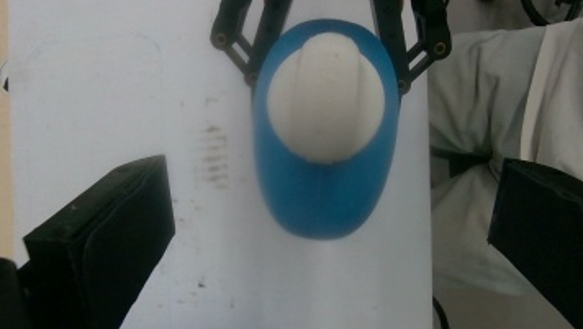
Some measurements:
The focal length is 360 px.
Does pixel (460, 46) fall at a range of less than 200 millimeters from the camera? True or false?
false

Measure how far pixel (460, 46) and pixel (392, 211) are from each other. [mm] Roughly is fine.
roughly 268 millimeters

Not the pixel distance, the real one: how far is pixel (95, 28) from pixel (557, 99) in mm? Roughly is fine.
I get 561 millimeters.

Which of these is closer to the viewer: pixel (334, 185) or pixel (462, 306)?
Going with pixel (334, 185).

